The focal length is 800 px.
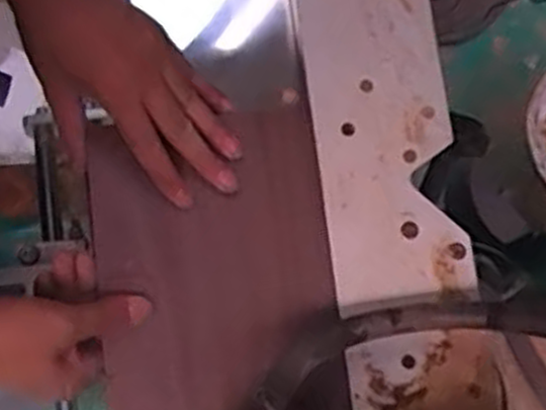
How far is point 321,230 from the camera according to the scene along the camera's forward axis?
24.75 inches

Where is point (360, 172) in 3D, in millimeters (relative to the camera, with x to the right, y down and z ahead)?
(68, -25, 638)

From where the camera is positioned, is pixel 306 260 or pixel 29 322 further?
pixel 306 260

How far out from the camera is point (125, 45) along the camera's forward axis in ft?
1.905

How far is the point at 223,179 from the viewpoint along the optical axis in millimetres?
622

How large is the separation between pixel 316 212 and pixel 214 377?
5.91 inches

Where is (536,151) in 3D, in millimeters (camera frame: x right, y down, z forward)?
(400, -80, 1279)

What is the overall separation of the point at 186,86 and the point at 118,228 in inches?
4.74

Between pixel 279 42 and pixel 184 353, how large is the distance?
72.4 centimetres

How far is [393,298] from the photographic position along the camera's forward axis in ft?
2.016

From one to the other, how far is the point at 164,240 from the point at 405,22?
0.872ft

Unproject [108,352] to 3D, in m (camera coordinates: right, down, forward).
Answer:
(-0.123, 0.110, 0.587)

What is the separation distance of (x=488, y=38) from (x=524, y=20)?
0.079 m

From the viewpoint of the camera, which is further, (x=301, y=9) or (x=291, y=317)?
(x=301, y=9)

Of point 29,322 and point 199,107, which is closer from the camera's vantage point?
point 29,322

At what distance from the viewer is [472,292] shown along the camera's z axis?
0.628m

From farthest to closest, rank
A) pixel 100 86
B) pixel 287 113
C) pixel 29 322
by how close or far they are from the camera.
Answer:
pixel 287 113 > pixel 100 86 > pixel 29 322

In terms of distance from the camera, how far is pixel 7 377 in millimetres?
524

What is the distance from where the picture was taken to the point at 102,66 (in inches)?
22.76

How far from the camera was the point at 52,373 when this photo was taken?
0.539 metres

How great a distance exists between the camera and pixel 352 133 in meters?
0.646

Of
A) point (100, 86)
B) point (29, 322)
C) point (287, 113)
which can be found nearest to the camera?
point (29, 322)

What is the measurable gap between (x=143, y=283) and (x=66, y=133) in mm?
134
